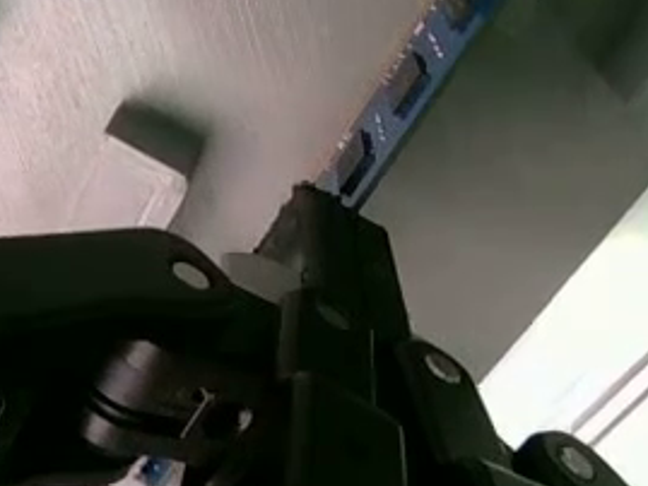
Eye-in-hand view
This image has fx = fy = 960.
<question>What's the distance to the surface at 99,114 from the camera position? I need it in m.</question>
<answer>0.173 m</answer>
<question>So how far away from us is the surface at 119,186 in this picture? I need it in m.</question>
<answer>0.168 m</answer>
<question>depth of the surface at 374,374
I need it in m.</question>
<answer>0.117 m</answer>
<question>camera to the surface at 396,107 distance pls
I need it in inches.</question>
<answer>6.2 in</answer>
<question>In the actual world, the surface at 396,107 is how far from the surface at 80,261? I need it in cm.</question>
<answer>6.8 cm</answer>
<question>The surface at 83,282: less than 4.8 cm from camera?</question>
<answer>no</answer>
